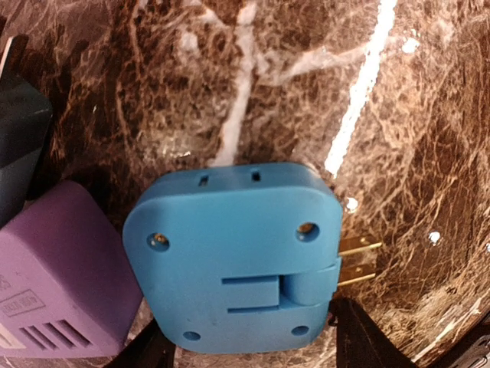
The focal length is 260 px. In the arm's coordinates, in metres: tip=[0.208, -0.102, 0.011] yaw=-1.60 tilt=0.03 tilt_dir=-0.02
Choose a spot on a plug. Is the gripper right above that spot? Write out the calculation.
Plug: at (26, 113)
Going straight down, the gripper lands at: (245, 324)
Gap right in the picture ≈ -0.053 m
Gap up in the picture ≈ 0.084 m
Picture right, in the arm's axes = (cos(yaw), sin(yaw)) = (cos(-1.60), sin(-1.60)) = (-0.029, -1.000)
Picture up, in the arm's axes = (-sin(yaw), cos(yaw)) = (1.000, -0.029)
Move = gap right * picture right + gap up * picture up = -0.053 * (-0.029, -1.000) + 0.084 * (1.000, -0.029) = (0.086, 0.051) m
New position = tip + move = (0.208, -0.102) + (0.086, 0.051) = (0.294, -0.051) m
Length of the move = sqrt(0.086^2 + 0.051^2) = 0.100 m
Lined up (within 0.02 m)? 0.100 >= 0.02, so no
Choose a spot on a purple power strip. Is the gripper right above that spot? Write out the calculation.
Purple power strip: at (70, 294)
Going straight down, the gripper lands at: (245, 324)
Gap right in the picture ≈ -0.043 m
Gap up in the picture ≈ 0.042 m
Picture right, in the arm's axes = (cos(yaw), sin(yaw)) = (cos(-1.60), sin(-1.60)) = (-0.029, -1.000)
Picture up, in the arm's axes = (-sin(yaw), cos(yaw)) = (1.000, -0.029)
Move = gap right * picture right + gap up * picture up = -0.043 * (-0.029, -1.000) + 0.042 * (1.000, -0.029) = (0.043, 0.042) m
New position = tip + move = (0.208, -0.102) + (0.043, 0.042) = (0.251, -0.060) m
Length of the move = sqrt(0.043^2 + 0.042^2) = 0.060 m
Lined up (within 0.02 m)? 0.060 >= 0.02, so no
